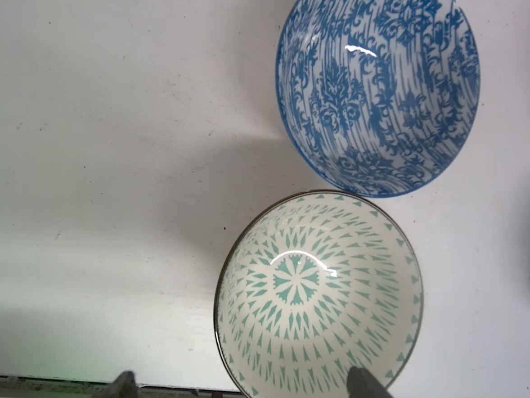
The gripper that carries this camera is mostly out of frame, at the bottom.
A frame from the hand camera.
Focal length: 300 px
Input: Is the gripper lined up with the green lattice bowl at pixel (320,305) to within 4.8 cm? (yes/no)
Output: No
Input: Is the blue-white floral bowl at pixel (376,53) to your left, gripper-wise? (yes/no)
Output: No
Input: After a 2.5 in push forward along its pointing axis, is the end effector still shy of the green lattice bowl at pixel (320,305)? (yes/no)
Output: Yes
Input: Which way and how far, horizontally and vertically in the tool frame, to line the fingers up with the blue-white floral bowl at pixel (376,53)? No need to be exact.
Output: Right: 3 in / up: 3 in
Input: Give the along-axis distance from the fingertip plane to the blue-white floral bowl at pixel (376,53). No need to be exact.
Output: 6 in
